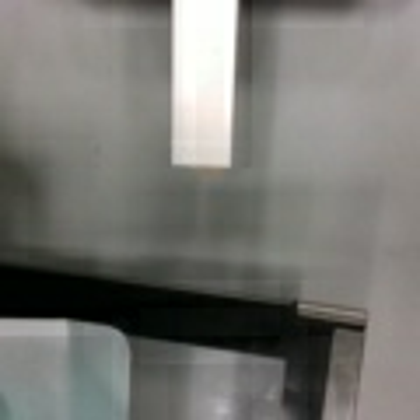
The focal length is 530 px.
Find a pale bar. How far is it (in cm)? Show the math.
Pixel: (204, 82)
Endpoints: (173, 84), (232, 84)
Apparent size = 232 - 173 = 59 px
Actual size: about 1.9 cm
Depth = focal length * actual size / apparent size = 530 * 1.9 / 59 = 17.1 cm
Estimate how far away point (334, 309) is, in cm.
20.9
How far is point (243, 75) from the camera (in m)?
0.202
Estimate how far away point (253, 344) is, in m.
0.218
